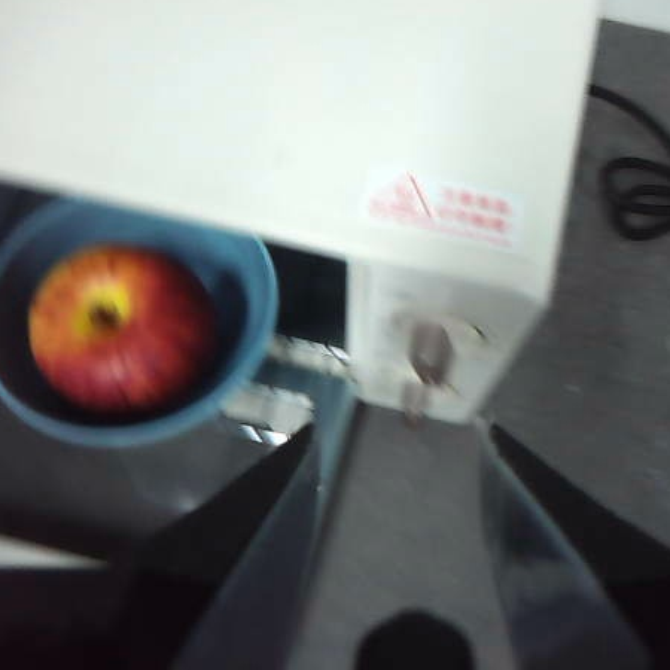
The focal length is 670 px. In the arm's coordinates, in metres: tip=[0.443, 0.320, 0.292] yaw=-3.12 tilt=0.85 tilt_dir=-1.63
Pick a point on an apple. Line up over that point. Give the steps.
Apple: at (121, 326)
Going straight down, the gripper lands at: (354, 578)
Offset right in the image ~ -0.101 m
Offset up in the image ~ 0.079 m
Image right, in the arm's axes = (cos(yaw), sin(yaw)) = (cos(-3.12), sin(-3.12)) = (-1.000, -0.022)
Image up, in the arm's axes = (-sin(yaw), cos(yaw)) = (0.022, -1.000)
Move = offset right * image right + offset up * image up = -0.101 * (-1.000, -0.022) + 0.079 * (0.022, -1.000) = (0.103, -0.077) m
New position = tip + move = (0.443, 0.320) + (0.103, -0.077) = (0.546, 0.243) m
Distance to move = sqrt(0.103**2 + (-0.077)**2) = 0.129 m
Lined up before the move (within 0.02 m)? 0.129 >= 0.02, so no
